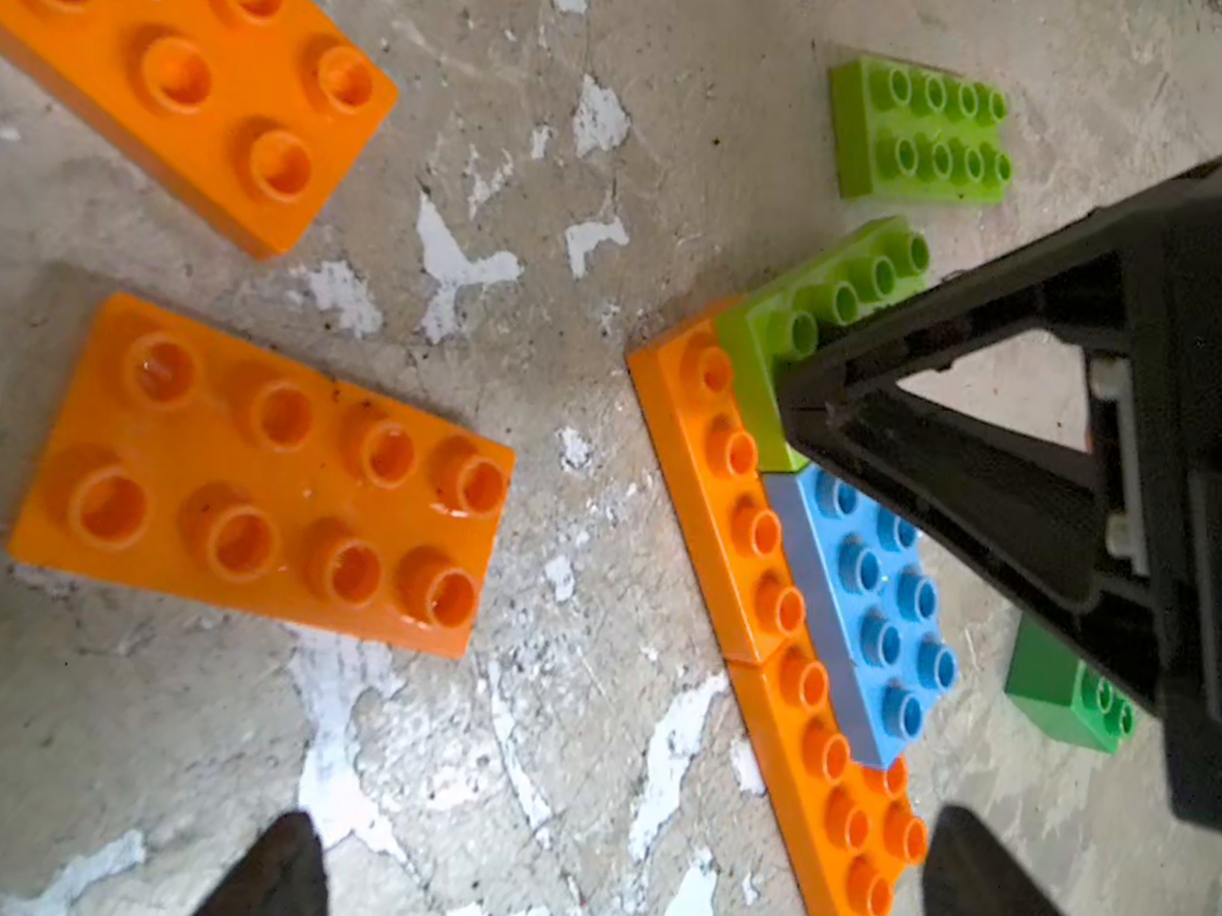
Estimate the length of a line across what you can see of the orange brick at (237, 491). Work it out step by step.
Real size ≈ 6.0 cm
Opposite edges: (57, 421), (480, 587)
Apparent size = √((480 - 57)² + (587 - 421)²) = 454 px
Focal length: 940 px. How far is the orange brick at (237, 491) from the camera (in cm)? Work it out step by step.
Depth = focal length · real size / apparent size = 940 · 6.0 / 454 = 12.4 cm
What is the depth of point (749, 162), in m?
0.212
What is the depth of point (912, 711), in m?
0.200
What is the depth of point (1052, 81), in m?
0.315
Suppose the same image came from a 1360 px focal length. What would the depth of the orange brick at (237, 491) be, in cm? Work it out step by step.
Depth = focal length · real size / apparent size = 1360 · 6.0 / 454 = 18.0 cm
